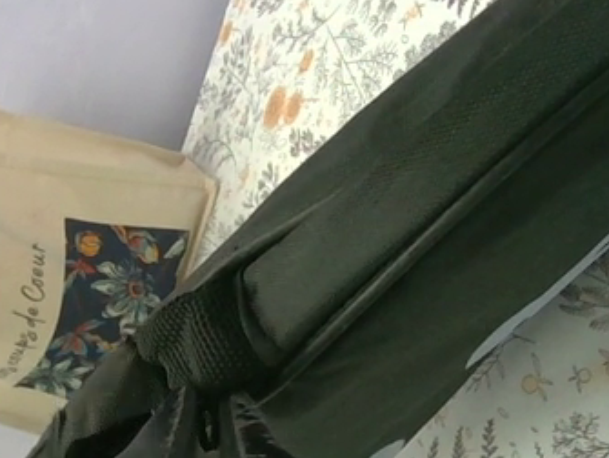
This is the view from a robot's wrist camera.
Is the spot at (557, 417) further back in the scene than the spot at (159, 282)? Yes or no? no
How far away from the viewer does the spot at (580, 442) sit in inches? around 11.3 inches
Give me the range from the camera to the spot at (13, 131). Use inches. around 27.6 inches
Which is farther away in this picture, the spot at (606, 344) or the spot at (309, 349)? the spot at (606, 344)
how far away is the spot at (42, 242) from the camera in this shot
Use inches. around 25.0 inches
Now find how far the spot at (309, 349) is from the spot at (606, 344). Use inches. around 7.6 inches
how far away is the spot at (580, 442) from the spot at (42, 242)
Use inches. around 19.6 inches
